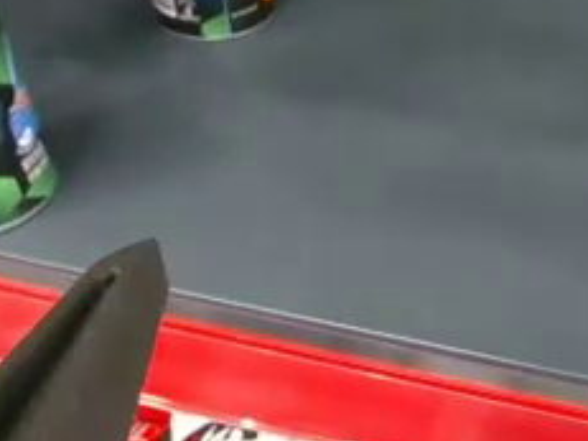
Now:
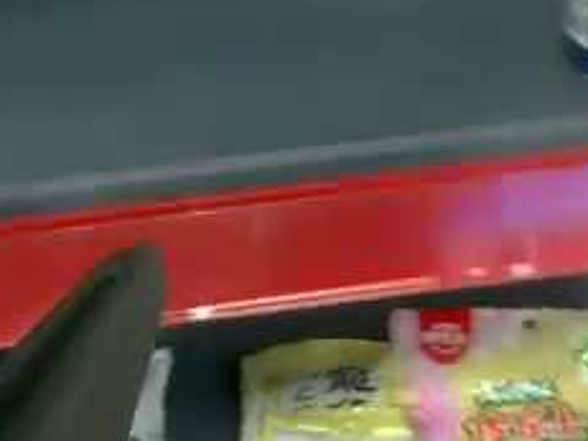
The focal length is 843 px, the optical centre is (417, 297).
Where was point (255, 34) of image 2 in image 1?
[559, 204]
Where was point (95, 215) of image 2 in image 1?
[385, 366]
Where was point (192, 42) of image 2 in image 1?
[501, 192]
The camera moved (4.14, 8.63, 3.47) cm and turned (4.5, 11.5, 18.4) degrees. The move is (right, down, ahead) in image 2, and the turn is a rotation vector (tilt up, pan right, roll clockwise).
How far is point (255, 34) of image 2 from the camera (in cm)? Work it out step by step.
Match in image 1: (559, 204)
Lens distortion: small
With the camera's turn undone = (559, 204) rotated by (-4.5, -11.5, -18.4) degrees = (365, 258)
Parallax in y = 258 − 34 = 224 px
Pixels from centre = 258 − 297 = -39 px
Depth = (focal length × move down − pixels from centre × move ahead) ÷ parallax = (843 × 8.63 − (-39) × 3.47) ÷ 224 = (7275.09 − (-135.33)) ÷ 224 = 7410.42 ÷ 224 = 33.1 cm
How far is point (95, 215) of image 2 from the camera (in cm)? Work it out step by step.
Match in image 1: (385, 366)
Lens distortion: small
With the camera's turn undone = (385, 366) rotated by (-4.5, -11.5, -18.4) degrees = (249, 469)
Parallax in y = 469 − 215 = 254 px
Pixels from centre = 469 − 297 = 172 px
Depth = (focal length × move down − pixels from centre × move ahead) ÷ parallax = (843 × 8.63 − 172 × 3.47) ÷ 254 = (7275.09 − 596.84) ÷ 254 = 6678.25 ÷ 254 = 26.3 cm
